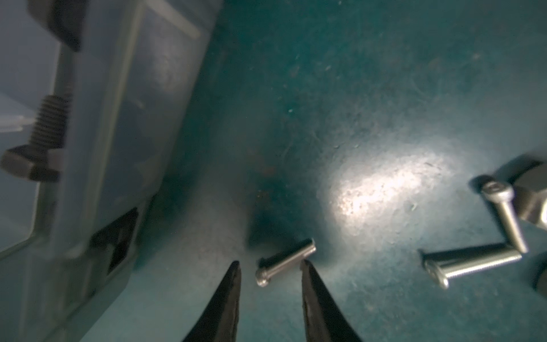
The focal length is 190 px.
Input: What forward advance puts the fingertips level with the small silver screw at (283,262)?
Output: 0.9 centimeters along the approach axis.
